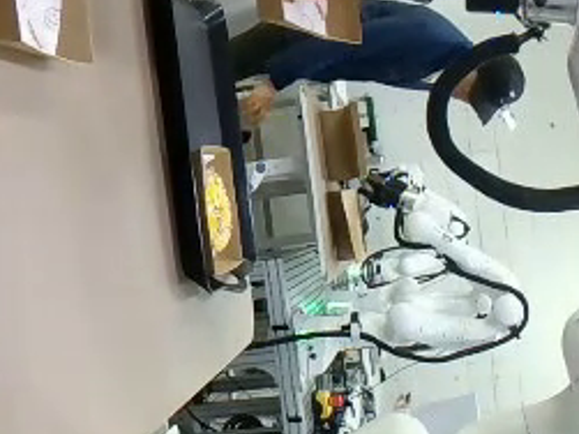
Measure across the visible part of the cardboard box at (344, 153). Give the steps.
Physical size ≈ 25.2 cm
Opposite edges: (334, 109), (351, 181)
Size in the image = √((351 - 334)² + (181 - 109)²) = 74 px
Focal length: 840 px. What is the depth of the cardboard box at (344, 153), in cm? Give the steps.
Distance from the camera = focal length · physical size / size in the image = 840 · 25.2 / 74 = 286.1 cm
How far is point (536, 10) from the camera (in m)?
0.70
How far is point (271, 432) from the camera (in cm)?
266.7
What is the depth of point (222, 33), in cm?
114.6
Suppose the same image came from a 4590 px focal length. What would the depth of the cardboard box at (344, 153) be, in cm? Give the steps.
Distance from the camera = focal length · physical size / size in the image = 4590 · 25.2 / 74 = 1563.1 cm
